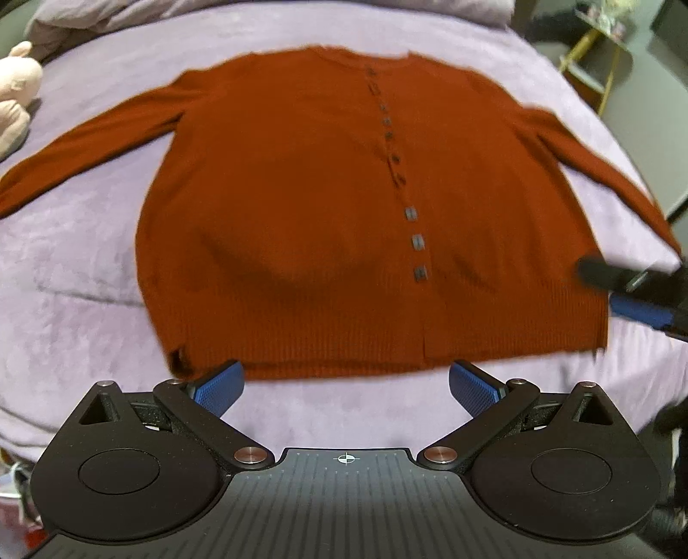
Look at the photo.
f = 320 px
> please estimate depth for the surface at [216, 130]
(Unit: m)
Around 0.313 meters.
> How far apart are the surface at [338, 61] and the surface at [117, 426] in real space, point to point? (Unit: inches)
Around 21.1 inches, point to point.
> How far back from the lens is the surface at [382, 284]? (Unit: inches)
About 10.2 inches.
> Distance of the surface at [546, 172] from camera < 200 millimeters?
No.
